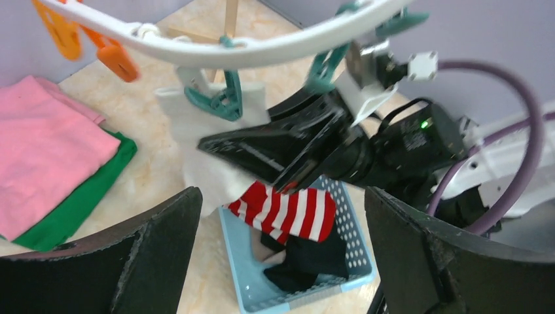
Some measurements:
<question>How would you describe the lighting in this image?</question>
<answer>Bright and fairly even</answer>
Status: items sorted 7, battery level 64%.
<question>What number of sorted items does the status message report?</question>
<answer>The status message reports 7 sorted items.</answer>
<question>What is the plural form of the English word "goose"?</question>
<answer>Geese</answer>
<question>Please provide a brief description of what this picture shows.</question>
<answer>A black robotic gripper holds a white item above a blue bin containing red-and-white striped and dark fabric, with pink and green cloth lying to the left on a light wood-toned surface.</answer>
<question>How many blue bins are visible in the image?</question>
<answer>One</answer>
<question>Which one is more distant from the lens: the spot at (196,131) or the spot at (139,231)?</question>
<answer>spot at (196,131)</answer>
